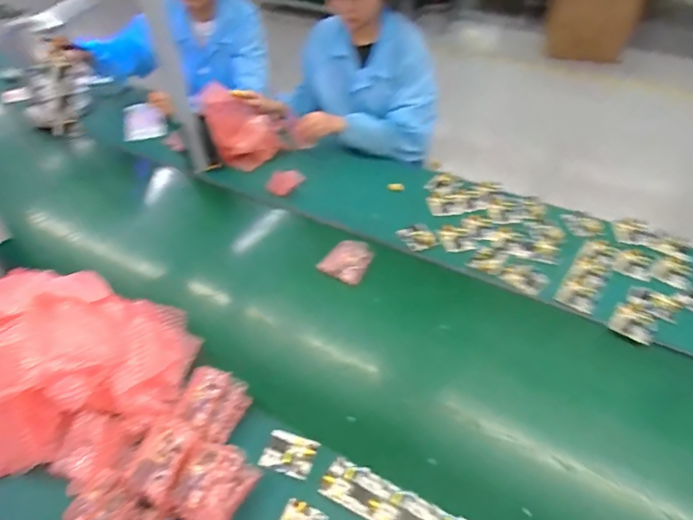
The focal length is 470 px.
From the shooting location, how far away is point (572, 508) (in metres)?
0.89

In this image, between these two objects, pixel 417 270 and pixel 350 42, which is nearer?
pixel 417 270

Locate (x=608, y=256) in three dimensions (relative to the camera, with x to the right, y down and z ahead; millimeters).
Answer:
(605, -9, 1079)

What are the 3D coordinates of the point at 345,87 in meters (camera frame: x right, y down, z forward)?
(-0.005, -0.565, 1.531)

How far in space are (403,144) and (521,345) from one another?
0.72m

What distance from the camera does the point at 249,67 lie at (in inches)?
61.82

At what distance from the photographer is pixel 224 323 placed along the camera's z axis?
65.98 inches

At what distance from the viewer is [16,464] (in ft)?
2.53

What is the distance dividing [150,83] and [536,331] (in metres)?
1.59

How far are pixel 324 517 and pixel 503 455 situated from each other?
0.43m

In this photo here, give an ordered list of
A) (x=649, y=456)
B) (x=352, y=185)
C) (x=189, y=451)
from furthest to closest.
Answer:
(x=352, y=185)
(x=649, y=456)
(x=189, y=451)

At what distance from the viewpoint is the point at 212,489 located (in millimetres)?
671

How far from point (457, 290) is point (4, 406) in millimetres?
846

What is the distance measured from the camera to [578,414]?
92.5 cm

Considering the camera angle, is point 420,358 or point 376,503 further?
point 420,358

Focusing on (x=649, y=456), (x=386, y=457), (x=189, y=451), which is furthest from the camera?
(x=386, y=457)

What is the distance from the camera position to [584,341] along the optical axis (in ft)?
3.04

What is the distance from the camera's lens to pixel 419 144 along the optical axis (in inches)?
55.39

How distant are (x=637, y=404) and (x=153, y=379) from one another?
901mm

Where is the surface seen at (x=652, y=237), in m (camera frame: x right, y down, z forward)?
(0.746, -0.055, 1.139)

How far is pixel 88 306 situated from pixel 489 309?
0.77 m

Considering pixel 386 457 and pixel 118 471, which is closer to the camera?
pixel 118 471

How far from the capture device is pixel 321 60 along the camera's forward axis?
1.50 m
